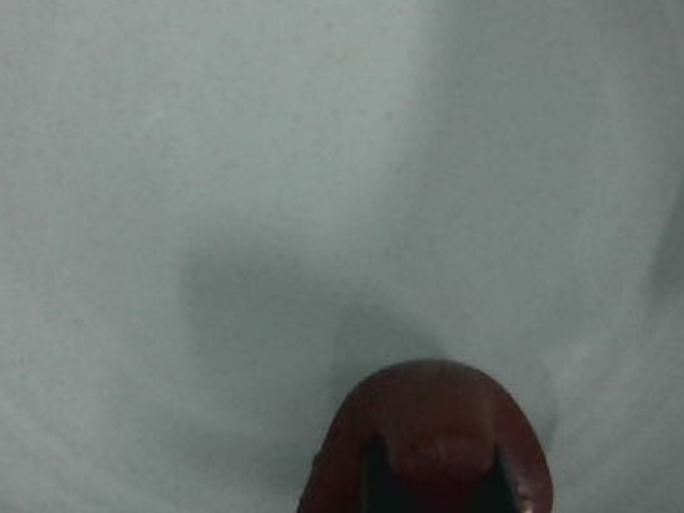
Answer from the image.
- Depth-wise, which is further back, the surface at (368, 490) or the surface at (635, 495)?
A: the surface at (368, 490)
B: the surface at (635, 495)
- B
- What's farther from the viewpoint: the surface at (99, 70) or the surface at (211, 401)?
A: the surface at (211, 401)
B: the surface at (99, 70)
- A
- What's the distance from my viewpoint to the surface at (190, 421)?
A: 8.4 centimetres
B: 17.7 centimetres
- B
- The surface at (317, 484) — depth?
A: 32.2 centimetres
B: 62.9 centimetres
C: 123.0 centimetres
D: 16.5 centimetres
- D
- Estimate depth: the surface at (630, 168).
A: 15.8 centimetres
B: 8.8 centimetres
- A
